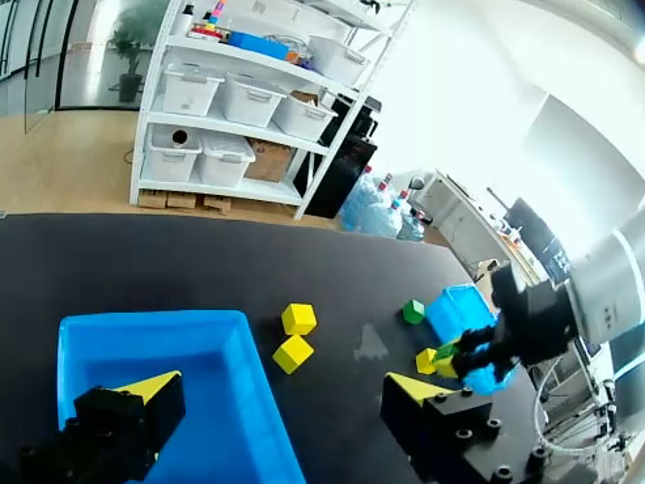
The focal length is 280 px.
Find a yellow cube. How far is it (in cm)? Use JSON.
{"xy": [293, 349], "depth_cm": 30.0}
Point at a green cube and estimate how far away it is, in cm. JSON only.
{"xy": [414, 310], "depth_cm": 44.6}
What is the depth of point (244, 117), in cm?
125.2
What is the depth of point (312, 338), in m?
0.357
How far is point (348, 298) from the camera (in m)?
0.438
